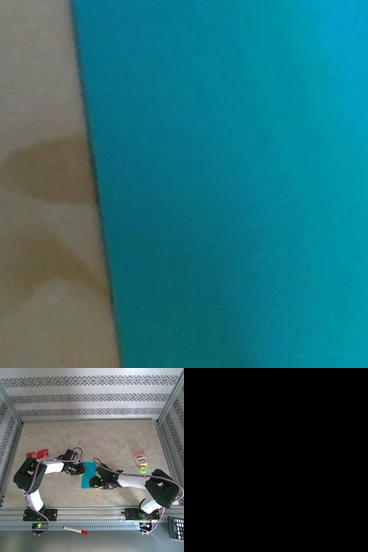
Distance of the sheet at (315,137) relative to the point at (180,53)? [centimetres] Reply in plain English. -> My estimate is 2.5cm.
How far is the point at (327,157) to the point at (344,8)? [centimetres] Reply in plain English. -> Just about 2.1cm.
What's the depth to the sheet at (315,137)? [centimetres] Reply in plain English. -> Its depth is about 8.5cm.
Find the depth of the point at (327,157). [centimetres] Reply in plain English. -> 8.7cm from the camera.
